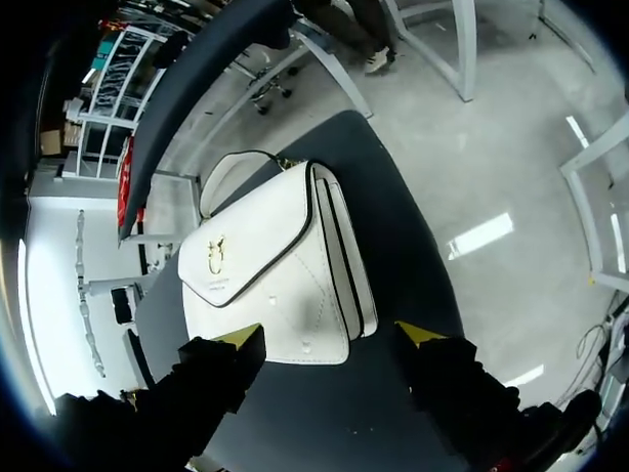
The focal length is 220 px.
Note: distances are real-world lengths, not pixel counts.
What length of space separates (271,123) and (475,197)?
1.237 m

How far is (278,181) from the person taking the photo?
0.140 meters

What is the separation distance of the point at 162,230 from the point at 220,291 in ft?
9.276

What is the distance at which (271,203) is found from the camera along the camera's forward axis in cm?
13.7

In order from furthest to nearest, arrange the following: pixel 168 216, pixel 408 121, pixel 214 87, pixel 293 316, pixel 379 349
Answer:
pixel 168 216, pixel 214 87, pixel 408 121, pixel 379 349, pixel 293 316

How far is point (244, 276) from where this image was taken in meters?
0.141

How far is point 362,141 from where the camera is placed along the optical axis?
170 millimetres

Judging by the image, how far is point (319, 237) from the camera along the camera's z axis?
0.120 meters

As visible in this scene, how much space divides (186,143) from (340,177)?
8.420 feet

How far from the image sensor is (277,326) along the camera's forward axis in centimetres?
13.1

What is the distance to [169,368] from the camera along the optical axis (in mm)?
451

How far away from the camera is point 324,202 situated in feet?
0.439

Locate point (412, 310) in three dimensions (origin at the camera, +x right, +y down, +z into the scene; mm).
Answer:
(73, 56, 144)

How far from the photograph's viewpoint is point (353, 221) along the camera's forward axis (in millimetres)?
172

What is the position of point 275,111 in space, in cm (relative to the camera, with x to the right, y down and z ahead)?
(-27.4, -83.9, 126.6)

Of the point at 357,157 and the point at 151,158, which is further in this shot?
the point at 151,158

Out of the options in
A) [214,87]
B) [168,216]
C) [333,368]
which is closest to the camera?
[333,368]

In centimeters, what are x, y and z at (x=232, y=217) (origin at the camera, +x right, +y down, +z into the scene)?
(-6.4, -1.5, 16.0)

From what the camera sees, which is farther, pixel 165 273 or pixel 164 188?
pixel 164 188

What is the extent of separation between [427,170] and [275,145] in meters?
0.887

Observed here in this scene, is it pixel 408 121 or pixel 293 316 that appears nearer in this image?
pixel 293 316

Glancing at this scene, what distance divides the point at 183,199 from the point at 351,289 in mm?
2242

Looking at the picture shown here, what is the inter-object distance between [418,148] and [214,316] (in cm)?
93.2
